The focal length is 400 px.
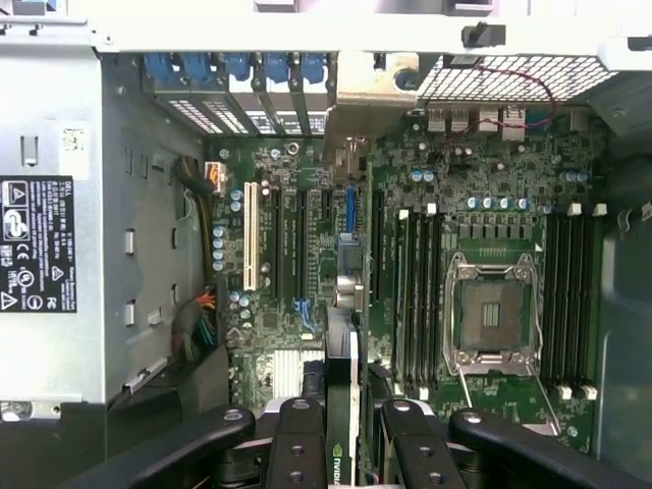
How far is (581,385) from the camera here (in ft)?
1.058

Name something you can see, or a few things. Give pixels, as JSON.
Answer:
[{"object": "gpu", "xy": [343, 459]}]

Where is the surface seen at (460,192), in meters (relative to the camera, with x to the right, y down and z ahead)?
(0.111, -0.047, 0.327)

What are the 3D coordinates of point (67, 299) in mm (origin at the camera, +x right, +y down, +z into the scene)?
(-121, 23, 187)

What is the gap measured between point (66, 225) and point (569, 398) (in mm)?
383

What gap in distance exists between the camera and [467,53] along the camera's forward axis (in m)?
0.177

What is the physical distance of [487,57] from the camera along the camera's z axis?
7.07 inches

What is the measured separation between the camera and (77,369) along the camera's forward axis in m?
0.189

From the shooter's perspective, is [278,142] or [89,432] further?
[278,142]

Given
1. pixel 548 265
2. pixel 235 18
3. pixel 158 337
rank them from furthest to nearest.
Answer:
pixel 548 265, pixel 158 337, pixel 235 18

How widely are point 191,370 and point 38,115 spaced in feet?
0.523

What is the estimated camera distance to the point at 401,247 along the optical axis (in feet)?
1.068

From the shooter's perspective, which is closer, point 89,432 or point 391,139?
point 89,432

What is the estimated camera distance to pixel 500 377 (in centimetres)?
33.3

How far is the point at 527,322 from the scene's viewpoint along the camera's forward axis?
0.329 metres

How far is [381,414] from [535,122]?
29.3cm

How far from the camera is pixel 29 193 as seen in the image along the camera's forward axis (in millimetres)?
184

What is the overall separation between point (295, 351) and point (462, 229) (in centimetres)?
16.9
